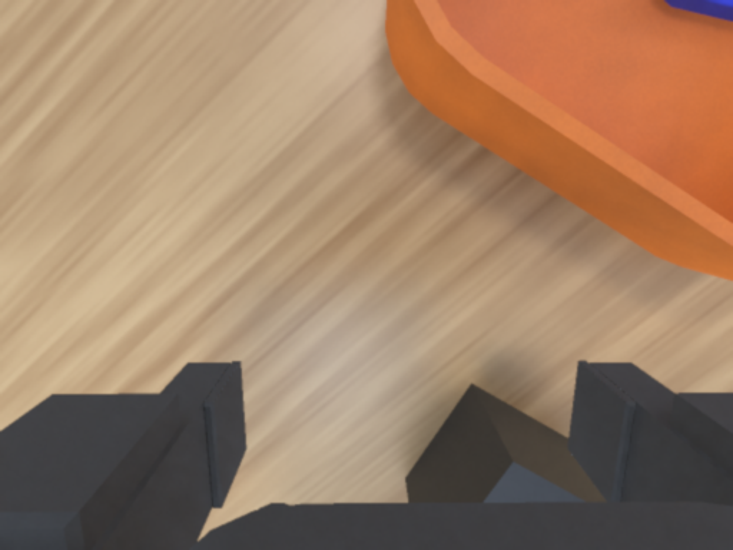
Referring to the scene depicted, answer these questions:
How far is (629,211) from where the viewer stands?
0.381 feet

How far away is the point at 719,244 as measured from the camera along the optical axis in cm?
10.0

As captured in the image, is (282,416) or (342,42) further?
(282,416)

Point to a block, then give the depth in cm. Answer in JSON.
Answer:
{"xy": [497, 459], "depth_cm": 12.1}

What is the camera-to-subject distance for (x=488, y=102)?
0.098m

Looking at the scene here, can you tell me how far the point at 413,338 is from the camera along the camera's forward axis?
0.510ft

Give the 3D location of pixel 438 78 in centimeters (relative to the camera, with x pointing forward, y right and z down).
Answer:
(10.5, 1.7, -4.7)

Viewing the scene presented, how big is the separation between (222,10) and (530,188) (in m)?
0.111

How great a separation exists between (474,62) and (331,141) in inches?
2.47

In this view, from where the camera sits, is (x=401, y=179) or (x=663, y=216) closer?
(x=663, y=216)

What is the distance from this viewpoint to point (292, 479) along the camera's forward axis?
6.57 inches

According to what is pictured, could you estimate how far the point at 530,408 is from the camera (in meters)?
0.162

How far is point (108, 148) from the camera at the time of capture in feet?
0.462

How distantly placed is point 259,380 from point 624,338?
0.430ft

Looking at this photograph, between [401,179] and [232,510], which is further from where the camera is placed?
[232,510]

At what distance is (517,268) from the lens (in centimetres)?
15.0

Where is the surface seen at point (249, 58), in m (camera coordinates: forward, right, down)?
(0.136, -0.036, -0.067)

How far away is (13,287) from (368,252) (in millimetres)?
122
